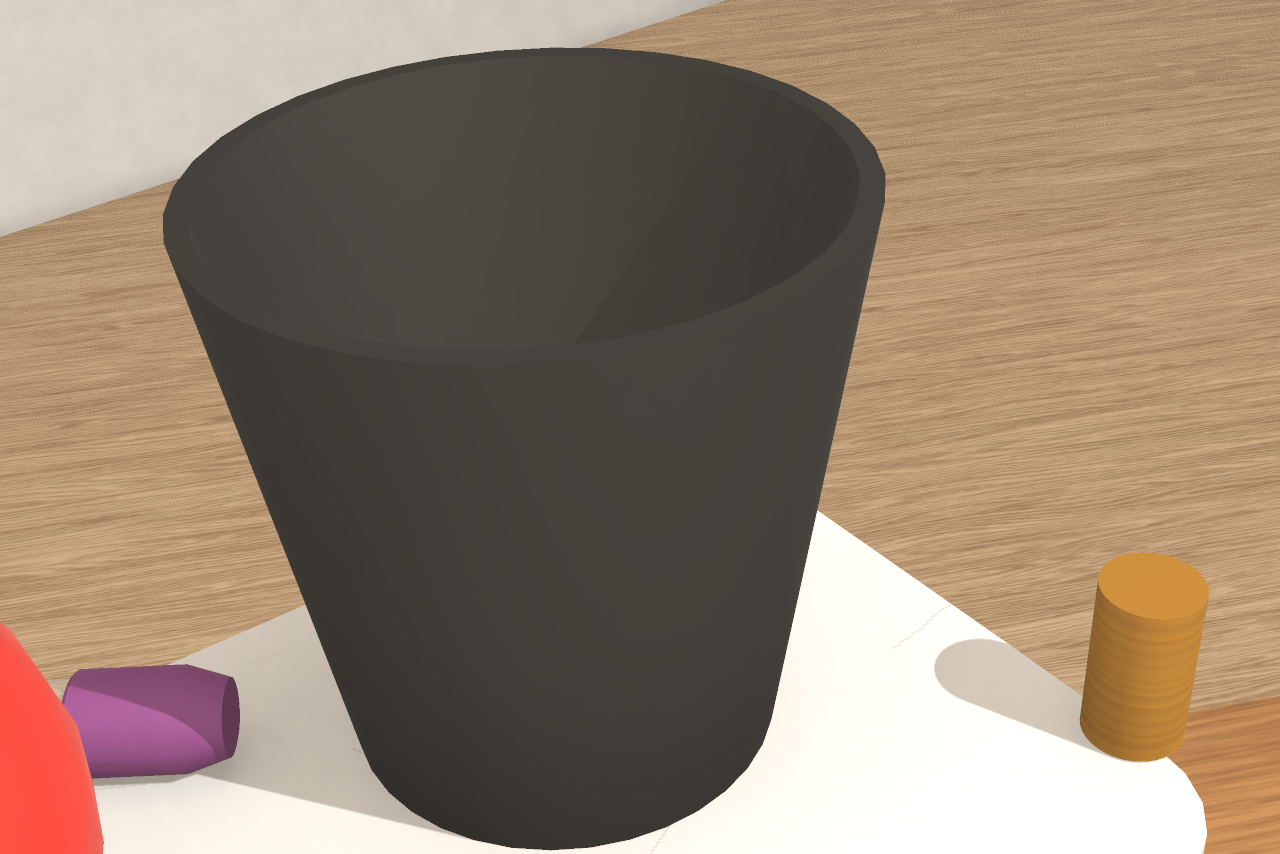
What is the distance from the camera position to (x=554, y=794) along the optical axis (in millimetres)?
228

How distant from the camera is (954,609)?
0.901ft

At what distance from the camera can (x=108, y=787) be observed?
0.817 ft

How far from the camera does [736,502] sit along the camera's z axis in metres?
0.20

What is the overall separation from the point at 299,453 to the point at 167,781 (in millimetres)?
73

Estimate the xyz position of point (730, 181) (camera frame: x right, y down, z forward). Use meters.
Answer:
(0.012, -0.034, 0.247)

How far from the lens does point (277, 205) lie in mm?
237

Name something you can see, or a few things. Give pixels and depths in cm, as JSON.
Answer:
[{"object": "cup", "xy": [546, 496], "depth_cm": 19.3}, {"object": "plug", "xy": [152, 718], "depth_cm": 24.2}]

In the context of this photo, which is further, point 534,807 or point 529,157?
point 529,157

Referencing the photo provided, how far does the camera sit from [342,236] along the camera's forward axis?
24.7 centimetres

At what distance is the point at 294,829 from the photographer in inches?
9.49

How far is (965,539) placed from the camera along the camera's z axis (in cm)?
229.2

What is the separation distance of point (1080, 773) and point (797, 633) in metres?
0.05

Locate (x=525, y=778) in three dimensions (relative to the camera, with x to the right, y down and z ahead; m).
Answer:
(-0.014, 0.044, 0.226)

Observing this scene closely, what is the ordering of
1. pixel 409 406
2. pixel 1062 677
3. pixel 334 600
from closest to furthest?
pixel 409 406
pixel 334 600
pixel 1062 677

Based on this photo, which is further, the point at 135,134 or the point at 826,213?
the point at 135,134

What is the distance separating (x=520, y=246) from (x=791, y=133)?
0.05 m

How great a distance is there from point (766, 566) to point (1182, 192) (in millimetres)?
3049
